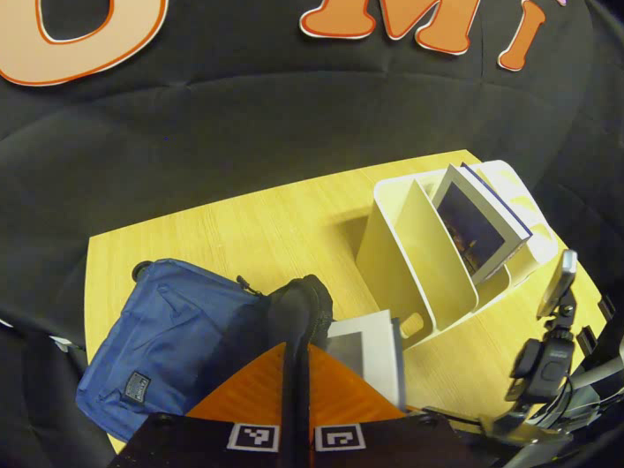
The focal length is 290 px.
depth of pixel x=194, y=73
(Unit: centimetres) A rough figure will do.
30 cm
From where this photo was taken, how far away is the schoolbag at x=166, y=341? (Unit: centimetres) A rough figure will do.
32 cm
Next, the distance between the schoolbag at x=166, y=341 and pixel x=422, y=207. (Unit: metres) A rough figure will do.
0.44 m
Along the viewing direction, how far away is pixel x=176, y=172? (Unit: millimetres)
463 mm
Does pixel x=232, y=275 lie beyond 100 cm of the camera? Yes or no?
no
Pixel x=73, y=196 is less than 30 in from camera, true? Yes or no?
yes
